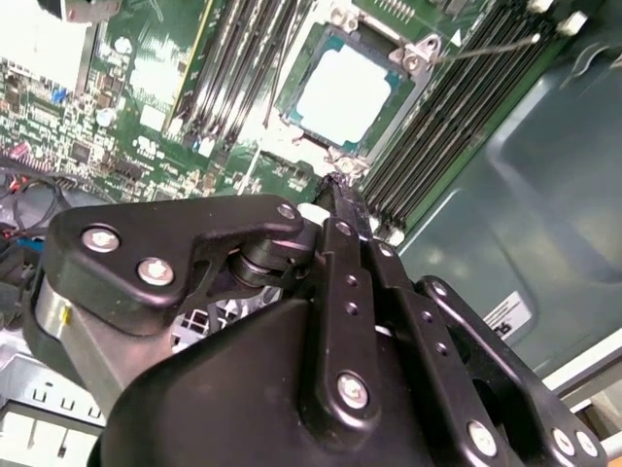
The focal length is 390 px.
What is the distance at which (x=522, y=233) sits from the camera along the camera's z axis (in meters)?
0.18

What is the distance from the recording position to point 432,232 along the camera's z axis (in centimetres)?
25.1

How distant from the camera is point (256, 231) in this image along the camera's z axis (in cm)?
10.0

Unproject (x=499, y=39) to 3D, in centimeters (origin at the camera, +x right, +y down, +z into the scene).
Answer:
(10.1, -10.2, 20.3)

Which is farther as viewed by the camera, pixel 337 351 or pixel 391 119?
pixel 391 119

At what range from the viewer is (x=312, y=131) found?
231mm

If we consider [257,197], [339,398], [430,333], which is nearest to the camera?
[339,398]

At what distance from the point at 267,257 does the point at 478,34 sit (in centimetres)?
17.7

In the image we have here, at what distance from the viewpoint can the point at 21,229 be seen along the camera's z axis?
26.4 cm

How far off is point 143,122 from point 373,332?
215 millimetres

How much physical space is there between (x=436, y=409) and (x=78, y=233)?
2.83 inches

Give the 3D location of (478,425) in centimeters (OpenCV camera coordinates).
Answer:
(3.0, 3.5, 6.7)

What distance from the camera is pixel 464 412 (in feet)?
0.23

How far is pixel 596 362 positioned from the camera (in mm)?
121

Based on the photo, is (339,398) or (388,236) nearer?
(339,398)

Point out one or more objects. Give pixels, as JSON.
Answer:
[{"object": "thin wire lever", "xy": [534, 39]}]

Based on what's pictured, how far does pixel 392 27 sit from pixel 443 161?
0.278 ft

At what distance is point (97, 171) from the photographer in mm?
257
